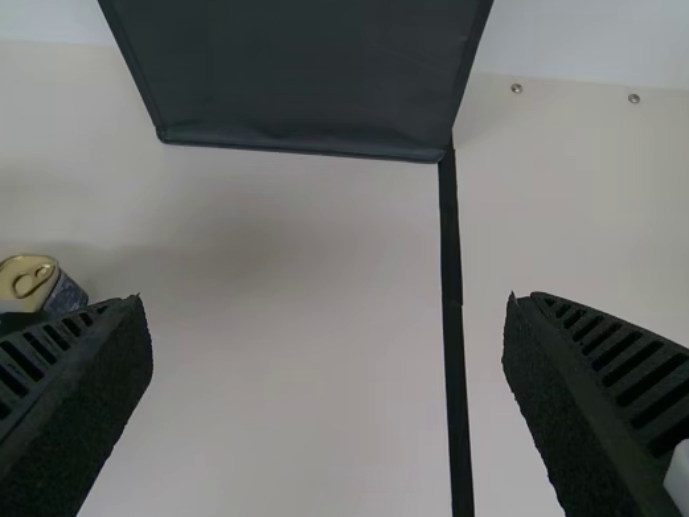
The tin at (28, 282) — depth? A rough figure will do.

395 millimetres.

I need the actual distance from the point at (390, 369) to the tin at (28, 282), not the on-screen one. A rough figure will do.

291 millimetres.

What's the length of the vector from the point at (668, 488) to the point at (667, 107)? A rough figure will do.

661 millimetres.

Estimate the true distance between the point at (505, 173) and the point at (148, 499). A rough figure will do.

443 millimetres.

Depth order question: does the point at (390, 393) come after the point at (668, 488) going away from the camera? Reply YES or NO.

YES.

